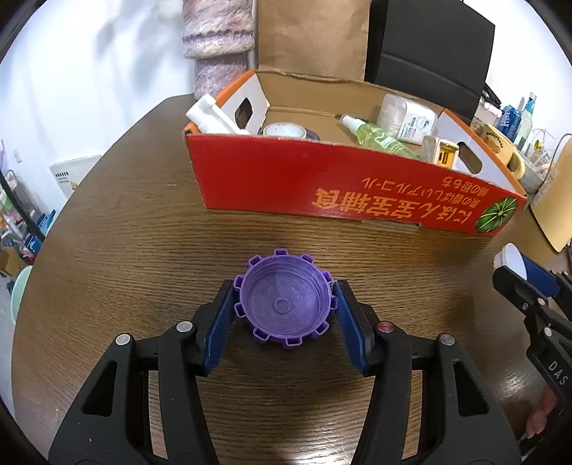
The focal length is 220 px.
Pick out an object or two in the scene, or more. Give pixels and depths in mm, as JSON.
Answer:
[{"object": "wooden table", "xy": [143, 233], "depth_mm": 155}, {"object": "red cardboard box", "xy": [322, 179], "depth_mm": 140}]

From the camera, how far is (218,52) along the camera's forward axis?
256mm

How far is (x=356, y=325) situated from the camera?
0.239 feet

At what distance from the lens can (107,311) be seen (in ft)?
0.359

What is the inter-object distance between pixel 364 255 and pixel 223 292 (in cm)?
10.5

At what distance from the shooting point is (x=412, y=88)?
0.291 metres

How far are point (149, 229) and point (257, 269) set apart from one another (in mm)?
109

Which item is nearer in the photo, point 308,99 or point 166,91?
point 308,99

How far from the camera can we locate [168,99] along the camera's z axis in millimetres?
379

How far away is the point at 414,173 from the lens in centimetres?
12.6

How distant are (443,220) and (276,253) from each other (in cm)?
15.4

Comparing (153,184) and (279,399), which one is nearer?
(279,399)

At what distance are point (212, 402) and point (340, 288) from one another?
94 mm

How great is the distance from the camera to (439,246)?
16.2 centimetres

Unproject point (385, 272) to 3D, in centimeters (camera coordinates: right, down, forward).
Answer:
(7.3, 3.3, 14.5)

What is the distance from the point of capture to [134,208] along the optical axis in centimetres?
17.1

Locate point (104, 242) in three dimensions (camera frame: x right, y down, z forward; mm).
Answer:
(-157, 14, 145)

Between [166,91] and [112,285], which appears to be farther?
[166,91]
